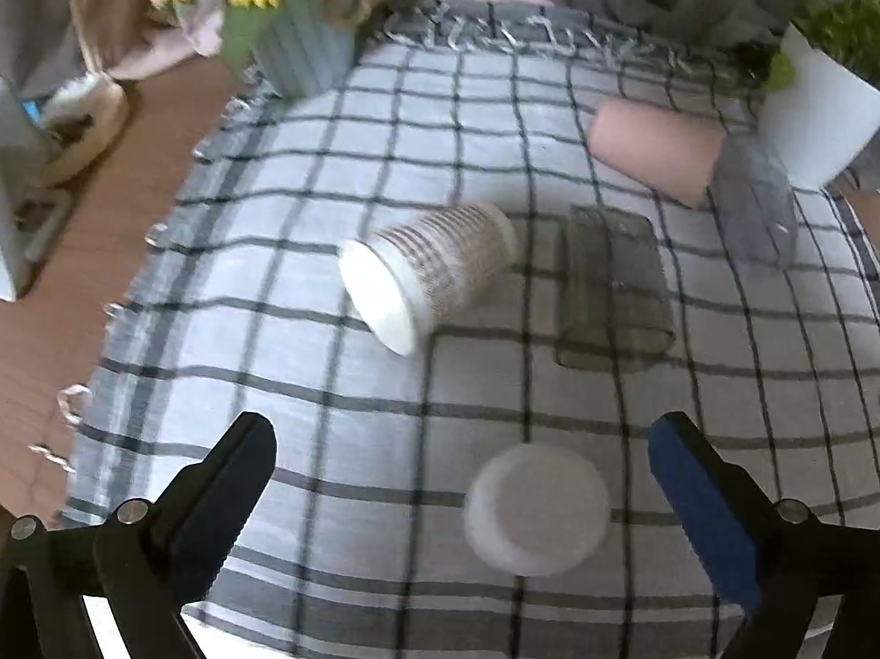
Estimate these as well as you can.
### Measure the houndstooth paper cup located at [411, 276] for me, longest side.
10.6 cm

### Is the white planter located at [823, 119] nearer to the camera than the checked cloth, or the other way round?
The checked cloth

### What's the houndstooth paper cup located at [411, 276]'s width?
6.1 cm

